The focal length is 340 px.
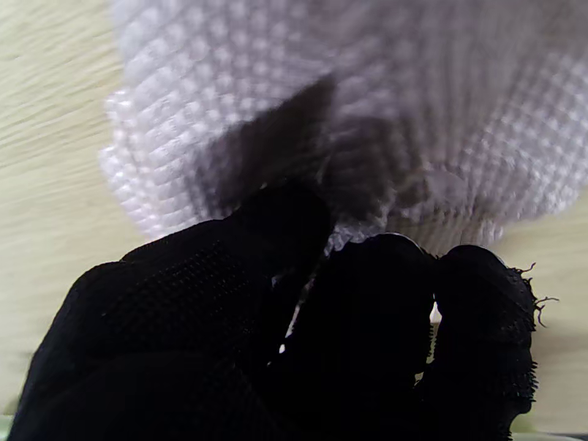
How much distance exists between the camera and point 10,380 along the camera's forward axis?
1.314 feet

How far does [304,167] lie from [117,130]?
0.178ft

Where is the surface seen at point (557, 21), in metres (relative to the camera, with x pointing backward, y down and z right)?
(-0.071, -0.040, 0.053)

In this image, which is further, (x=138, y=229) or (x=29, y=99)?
(x=138, y=229)

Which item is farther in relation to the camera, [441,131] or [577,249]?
[577,249]

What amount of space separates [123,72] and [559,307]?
204mm

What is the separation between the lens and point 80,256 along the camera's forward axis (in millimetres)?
148

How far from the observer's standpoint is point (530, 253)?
133 mm

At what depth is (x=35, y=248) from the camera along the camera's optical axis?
5.68 inches

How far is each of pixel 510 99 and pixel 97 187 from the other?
12.5 centimetres

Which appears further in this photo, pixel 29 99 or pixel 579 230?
pixel 579 230

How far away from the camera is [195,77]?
0.080 metres

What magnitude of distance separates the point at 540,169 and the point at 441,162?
0.028 m

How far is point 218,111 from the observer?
0.087m

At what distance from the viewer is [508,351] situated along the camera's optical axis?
93 mm

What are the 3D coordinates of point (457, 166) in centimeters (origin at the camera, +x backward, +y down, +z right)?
(-10.1, -1.6, 4.8)

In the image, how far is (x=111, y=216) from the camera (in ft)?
0.407
